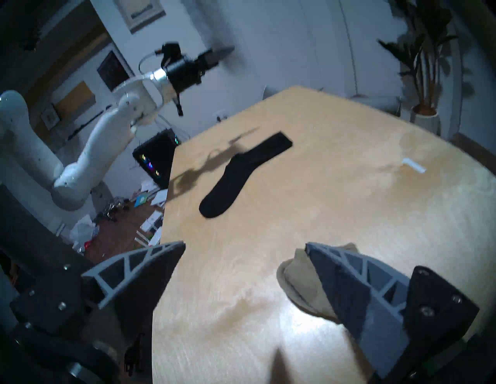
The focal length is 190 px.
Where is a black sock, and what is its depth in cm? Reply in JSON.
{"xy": [243, 163], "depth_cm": 47.3}
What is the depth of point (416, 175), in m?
0.260
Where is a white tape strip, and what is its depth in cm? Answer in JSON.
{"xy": [409, 162], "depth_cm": 28.3}
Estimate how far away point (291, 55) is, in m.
2.071
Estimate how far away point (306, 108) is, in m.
0.575
